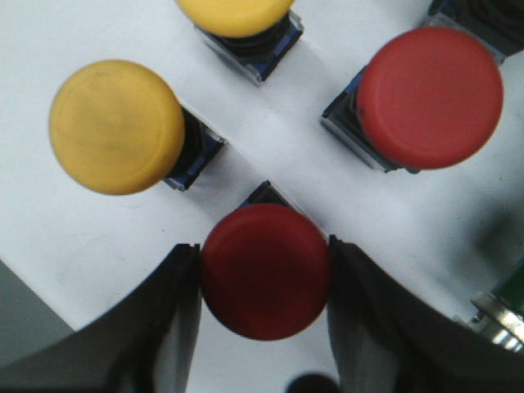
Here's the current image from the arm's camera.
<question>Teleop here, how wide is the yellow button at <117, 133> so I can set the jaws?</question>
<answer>Approx. 0.037 meters</answer>
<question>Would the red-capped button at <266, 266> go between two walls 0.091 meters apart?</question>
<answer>Yes</answer>
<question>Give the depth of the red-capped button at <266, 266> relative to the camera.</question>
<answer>Approx. 0.112 meters</answer>
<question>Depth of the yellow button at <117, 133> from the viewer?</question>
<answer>Approx. 0.111 meters</answer>
